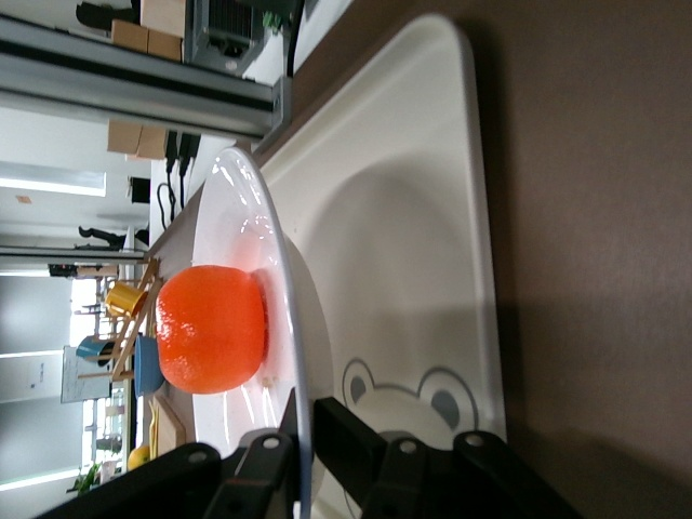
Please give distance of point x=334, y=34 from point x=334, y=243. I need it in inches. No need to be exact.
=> 6 in
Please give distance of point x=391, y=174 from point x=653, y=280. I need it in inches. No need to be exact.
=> 5 in
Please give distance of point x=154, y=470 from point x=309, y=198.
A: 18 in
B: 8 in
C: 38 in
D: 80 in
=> B
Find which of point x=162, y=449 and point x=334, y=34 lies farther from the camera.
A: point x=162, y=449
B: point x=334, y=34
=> A
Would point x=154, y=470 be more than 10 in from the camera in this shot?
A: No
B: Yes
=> A
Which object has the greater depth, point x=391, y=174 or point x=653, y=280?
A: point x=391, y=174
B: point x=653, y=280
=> A
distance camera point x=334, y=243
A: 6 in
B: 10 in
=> B
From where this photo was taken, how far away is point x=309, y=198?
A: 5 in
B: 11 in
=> B
